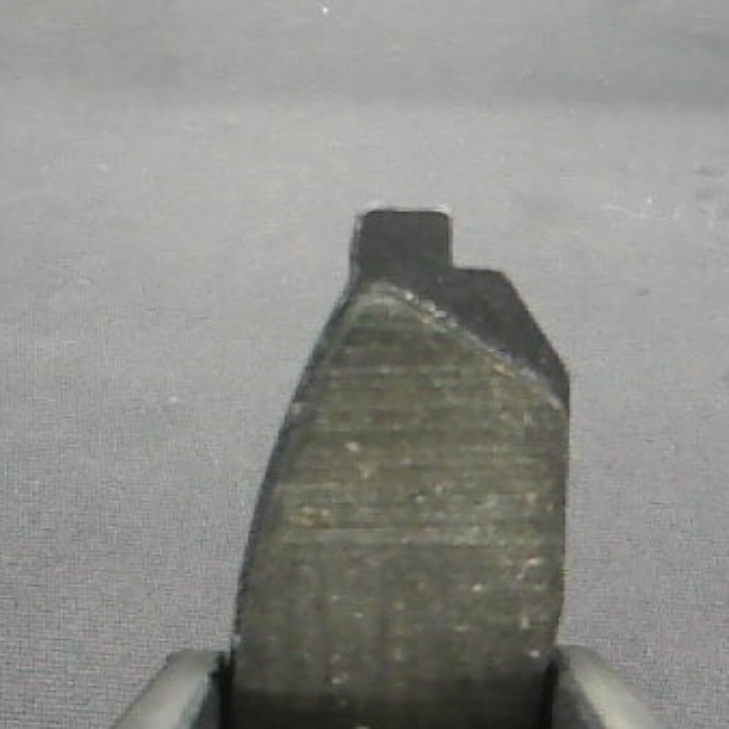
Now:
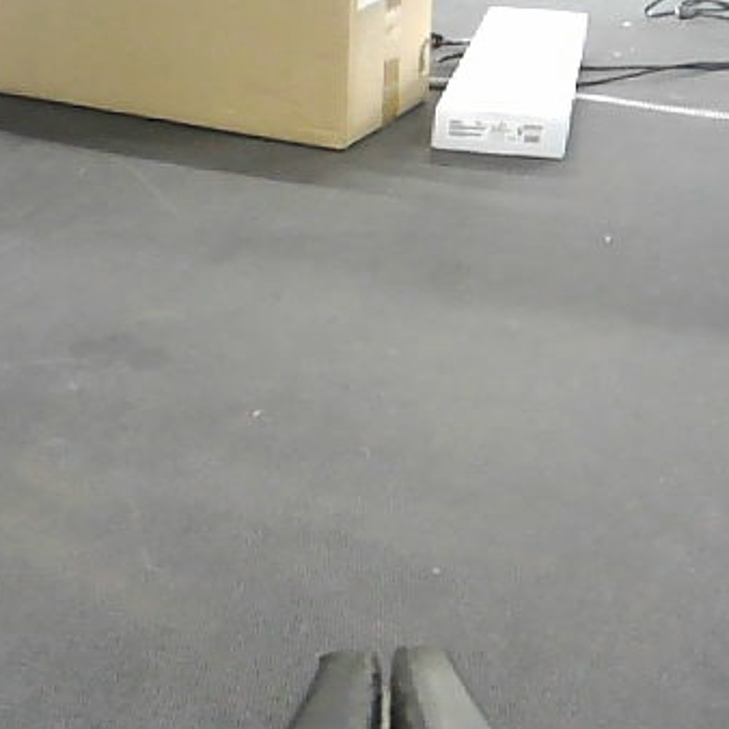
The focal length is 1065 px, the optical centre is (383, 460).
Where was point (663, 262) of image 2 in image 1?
[384, 30]
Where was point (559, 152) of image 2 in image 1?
out of view
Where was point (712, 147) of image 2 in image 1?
out of view
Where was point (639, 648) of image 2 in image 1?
hidden
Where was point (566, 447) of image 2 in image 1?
[297, 247]
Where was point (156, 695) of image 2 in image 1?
out of view
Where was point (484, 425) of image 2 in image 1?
[210, 236]
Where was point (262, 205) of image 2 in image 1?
out of view
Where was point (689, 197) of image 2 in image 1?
out of view
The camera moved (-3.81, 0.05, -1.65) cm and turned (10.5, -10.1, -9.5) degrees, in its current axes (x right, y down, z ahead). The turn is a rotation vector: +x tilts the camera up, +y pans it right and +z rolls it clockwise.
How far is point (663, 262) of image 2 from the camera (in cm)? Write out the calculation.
Match in image 1: (384, 30)
Lens distortion: small
Corrected for the turn = (384, 30) rotated by (-10.5, 10.1, 9.5) degrees = (622, 258)
Shift in x = 622 - 663 = -41 px
Pixels from centre = 622 - 383 = 239 px
Depth = (focal length * move right - pixels from centre * move ahead) / shift = (1065 * (-3.81) - 239 * (-1.65)) / (-41) = (-4057.65 - (-394.35)) / (-41) = -3663.3 / (-41) = 89.3 cm
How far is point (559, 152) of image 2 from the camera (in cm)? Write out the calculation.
Match in image 1: out of view, so can't triangulate
Depth by eye ~ 111.2 cm
